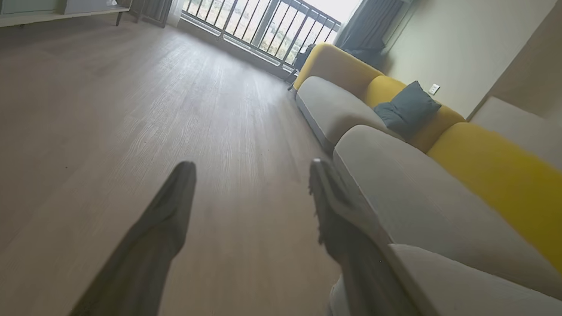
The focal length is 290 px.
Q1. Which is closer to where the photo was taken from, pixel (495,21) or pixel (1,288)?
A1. pixel (1,288)

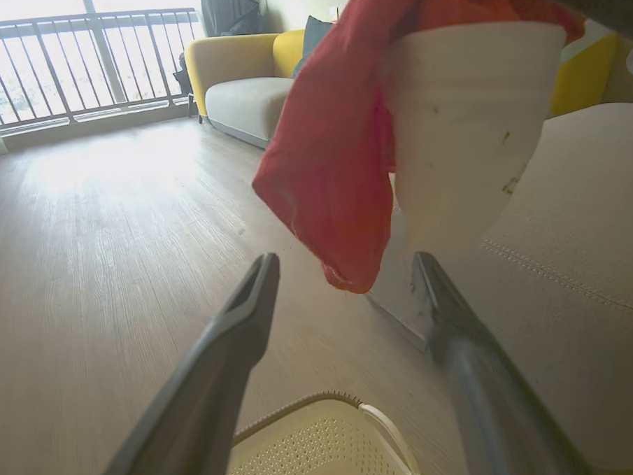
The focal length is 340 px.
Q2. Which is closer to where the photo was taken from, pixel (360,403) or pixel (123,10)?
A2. pixel (360,403)

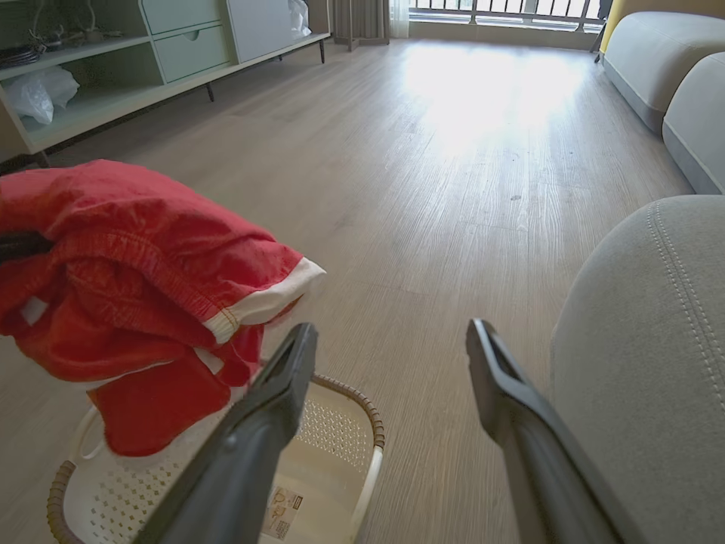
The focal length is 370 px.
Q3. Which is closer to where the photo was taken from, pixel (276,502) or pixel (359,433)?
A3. pixel (359,433)

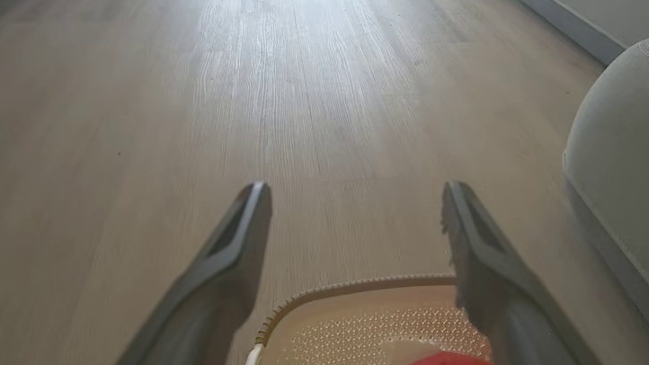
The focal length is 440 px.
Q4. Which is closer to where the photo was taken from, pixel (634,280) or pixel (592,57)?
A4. pixel (634,280)

